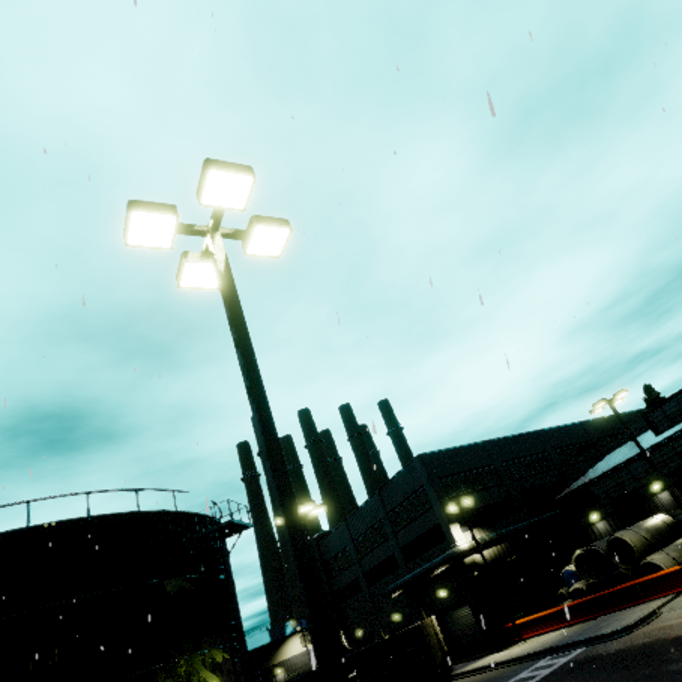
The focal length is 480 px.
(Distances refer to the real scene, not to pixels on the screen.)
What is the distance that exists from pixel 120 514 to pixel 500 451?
34748 mm

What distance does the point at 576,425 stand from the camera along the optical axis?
173ft

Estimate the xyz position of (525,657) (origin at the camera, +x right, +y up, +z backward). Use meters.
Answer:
(10.48, -17.86, -26.91)

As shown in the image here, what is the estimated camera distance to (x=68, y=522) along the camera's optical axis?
20666mm

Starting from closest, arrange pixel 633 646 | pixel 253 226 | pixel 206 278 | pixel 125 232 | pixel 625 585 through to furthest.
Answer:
pixel 125 232 < pixel 253 226 < pixel 206 278 < pixel 633 646 < pixel 625 585

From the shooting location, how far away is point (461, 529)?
127 feet

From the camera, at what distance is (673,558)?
27.1 metres

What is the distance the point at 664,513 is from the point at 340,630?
35.6 m

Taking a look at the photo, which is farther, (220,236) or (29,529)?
(29,529)

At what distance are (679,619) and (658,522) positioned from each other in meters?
11.8

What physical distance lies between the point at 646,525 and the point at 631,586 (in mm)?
5149

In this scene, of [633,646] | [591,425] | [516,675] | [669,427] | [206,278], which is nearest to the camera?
[206,278]

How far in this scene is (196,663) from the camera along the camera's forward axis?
2028cm

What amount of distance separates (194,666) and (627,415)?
56819 millimetres

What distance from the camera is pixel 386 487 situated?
45.9 metres

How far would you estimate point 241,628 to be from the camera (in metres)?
25.5

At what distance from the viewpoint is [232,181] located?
693 cm

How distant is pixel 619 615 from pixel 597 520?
12.5 meters

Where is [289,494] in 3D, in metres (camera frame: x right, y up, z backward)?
(-0.56, -1.70, -5.44)

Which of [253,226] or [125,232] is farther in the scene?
[253,226]

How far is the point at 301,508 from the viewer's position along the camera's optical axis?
22484mm

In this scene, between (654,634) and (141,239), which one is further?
(654,634)

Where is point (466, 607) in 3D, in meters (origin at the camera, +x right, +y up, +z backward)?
(9.93, -20.86, -37.54)
